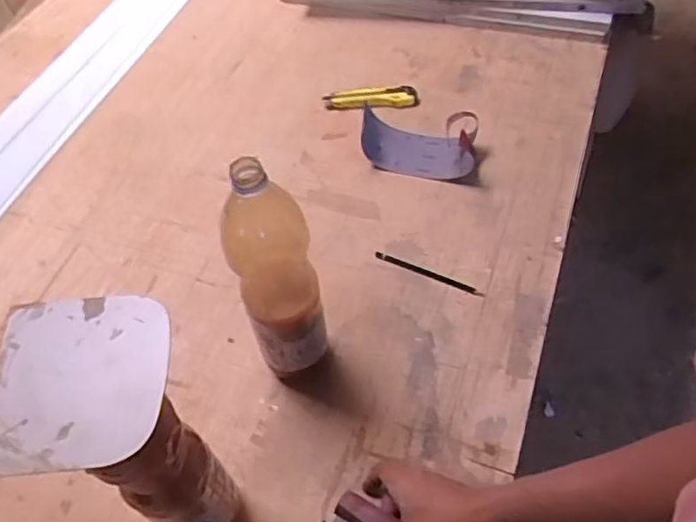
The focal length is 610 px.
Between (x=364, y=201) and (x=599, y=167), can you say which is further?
(x=599, y=167)

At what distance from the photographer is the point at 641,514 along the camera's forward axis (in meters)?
0.471

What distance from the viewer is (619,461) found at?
19.43 inches

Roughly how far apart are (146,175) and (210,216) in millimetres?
167

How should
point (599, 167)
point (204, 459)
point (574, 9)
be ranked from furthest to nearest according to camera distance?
point (599, 167) → point (574, 9) → point (204, 459)

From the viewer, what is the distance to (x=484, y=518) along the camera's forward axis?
21.12 inches

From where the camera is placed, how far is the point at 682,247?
74.01 inches

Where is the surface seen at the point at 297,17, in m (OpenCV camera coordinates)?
(-0.105, -0.505, 1.286)

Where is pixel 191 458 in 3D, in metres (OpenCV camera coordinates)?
(-0.142, 0.180, 0.551)

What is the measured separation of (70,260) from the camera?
915 millimetres

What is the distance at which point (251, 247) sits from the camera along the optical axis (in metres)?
0.593

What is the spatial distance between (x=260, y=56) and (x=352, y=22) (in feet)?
0.650

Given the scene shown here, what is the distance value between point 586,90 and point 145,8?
0.953m

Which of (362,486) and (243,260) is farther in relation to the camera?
(362,486)

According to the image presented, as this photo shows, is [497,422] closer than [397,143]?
Yes

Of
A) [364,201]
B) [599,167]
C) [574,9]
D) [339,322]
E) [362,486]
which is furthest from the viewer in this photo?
[599,167]

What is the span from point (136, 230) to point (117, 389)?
59.5cm

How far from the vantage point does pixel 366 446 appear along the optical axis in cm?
71.8

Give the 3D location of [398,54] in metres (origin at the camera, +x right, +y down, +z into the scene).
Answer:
(0.094, -0.391, 1.173)

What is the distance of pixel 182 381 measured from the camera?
2.585 feet

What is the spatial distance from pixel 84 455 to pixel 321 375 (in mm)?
427

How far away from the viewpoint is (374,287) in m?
0.866

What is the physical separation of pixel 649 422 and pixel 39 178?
1.475 metres
